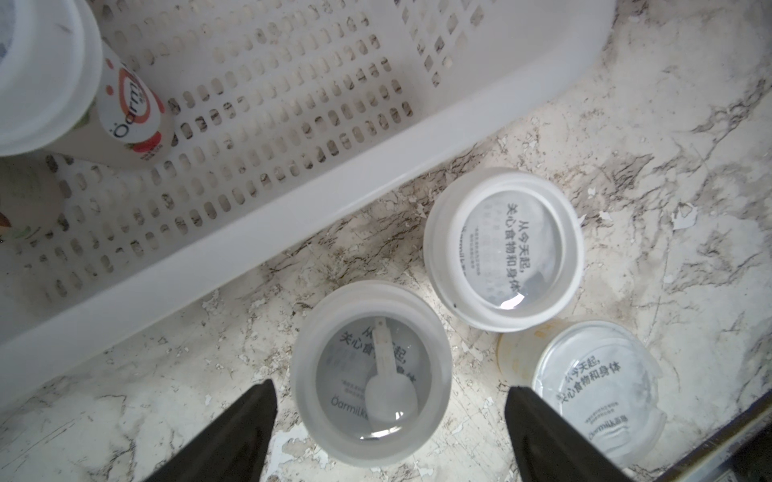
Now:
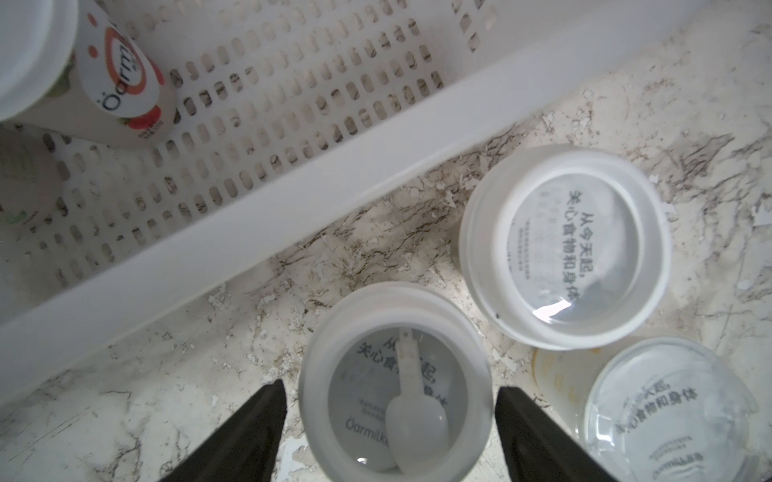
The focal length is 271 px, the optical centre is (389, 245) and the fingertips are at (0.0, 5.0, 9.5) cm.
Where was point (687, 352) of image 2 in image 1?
[611, 332]
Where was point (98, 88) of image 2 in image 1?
[111, 120]
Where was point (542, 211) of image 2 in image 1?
[487, 220]
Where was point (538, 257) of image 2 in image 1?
[486, 257]
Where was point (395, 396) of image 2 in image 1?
[372, 376]
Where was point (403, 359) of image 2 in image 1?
[379, 344]
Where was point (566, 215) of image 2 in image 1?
[507, 223]
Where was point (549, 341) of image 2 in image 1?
[494, 324]
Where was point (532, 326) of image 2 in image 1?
[481, 312]
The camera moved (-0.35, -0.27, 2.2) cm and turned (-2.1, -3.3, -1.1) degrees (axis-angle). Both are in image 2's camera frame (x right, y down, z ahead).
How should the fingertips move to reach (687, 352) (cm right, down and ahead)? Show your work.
Match in image 1: (611, 332)
Lens distortion: small
Without the rotation = (611, 332) rotated by (2.1, 3.3, 1.1) degrees = (634, 330)
Shift in x = 634 − 687 = -53 px
Pixels from centre = 634 − 389 = 245 px
Depth = (focal length × move right − pixels from centre × move ahead) / shift = (271 × (-0.35) − 245 × 2.2) / (-53) = (-94.85 − 539) / (-53) = -633.85 / (-53) = 12.0 cm
Right of the camera ≈ 13.3 cm
Down from the camera ≈ 4.4 cm
From the fingertips = (right, down, depth) − fingertips = (13.3, 4.4, 12.0) − (0.0, 5.0, 9.5) = (13.3, -0.6, 2.5) cm
Is that point where the fingertips would close? no
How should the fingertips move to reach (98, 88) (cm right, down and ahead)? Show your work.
Match in image 1: (111, 120)
Lens distortion: small
Without the rotation = (111, 120) rotated by (2.1, 3.3, 1.1) degrees = (139, 110)
Shift in x = 139 − 98 = 41 px
Pixels from centre = 139 − 389 = -250 px
Depth = (focal length × move right − pixels from centre × move ahead) / shift = (271 × (-0.35) − (-250) × 2.2) / 41 = (-94.85 − (-550)) / 41 = 455.15 / 41 = 11.1 cm
Right of the camera ≈ -12.0 cm
Down from the camera ≈ -6.1 cm
From the fingertips = (right, down, depth) − fingertips = (-12.0, -6.1, 11.1) − (0.0, 5.0, 9.5) = (-12.0, -11.1, 1.6) cm
Is that point where the fingertips would close? no
